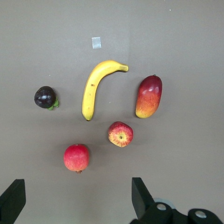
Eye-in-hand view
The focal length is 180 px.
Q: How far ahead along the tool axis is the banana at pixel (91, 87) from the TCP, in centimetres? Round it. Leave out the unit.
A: 34
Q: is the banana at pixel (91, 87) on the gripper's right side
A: yes
